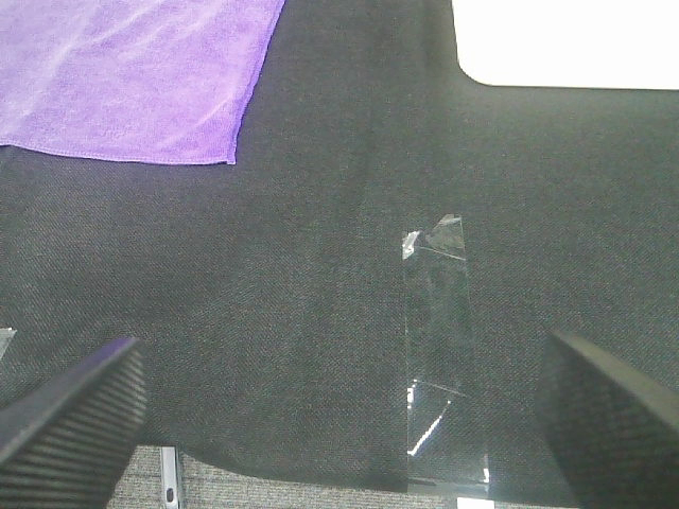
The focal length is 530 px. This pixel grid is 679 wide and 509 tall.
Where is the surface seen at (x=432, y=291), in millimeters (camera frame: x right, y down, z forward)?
(62, 36, 352)

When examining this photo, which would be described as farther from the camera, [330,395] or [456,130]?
[456,130]

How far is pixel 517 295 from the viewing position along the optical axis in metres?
0.351

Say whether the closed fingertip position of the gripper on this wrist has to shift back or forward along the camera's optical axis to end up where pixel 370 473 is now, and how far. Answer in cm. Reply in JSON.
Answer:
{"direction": "forward", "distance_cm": 17.4}

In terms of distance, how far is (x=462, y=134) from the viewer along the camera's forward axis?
42.8 cm

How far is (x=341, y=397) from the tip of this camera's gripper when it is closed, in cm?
20.5

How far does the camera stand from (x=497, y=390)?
0.318 metres

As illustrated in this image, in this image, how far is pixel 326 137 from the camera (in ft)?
1.399

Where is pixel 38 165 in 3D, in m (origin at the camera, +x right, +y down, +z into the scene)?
(-0.231, -0.054, 0.412)

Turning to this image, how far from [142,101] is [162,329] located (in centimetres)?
21.3

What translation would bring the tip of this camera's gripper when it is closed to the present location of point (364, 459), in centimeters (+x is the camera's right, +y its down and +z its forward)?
(1.4, 9.3, 17.7)

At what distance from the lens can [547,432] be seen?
0.117 metres

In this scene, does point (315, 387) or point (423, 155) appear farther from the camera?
point (423, 155)

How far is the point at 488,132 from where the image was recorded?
1.407 feet

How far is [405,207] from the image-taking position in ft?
1.277

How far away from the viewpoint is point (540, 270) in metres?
0.361

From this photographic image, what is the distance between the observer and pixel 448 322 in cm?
34.0

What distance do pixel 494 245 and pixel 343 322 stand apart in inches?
4.77

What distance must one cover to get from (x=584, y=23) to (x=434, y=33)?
14.1 cm

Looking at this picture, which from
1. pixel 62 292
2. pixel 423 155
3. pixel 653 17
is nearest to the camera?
pixel 62 292

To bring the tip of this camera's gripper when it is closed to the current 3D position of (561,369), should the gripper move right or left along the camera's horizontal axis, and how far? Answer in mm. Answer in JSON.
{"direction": "right", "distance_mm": 45}

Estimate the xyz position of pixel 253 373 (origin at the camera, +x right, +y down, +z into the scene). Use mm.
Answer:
(-52, 83, 322)

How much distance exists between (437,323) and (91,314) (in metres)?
0.221

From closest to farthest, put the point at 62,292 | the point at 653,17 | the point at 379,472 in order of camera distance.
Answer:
the point at 379,472 → the point at 62,292 → the point at 653,17

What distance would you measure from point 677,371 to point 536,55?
28.9cm

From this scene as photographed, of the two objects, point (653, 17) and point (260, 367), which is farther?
point (653, 17)

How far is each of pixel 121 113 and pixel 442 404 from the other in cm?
33.9
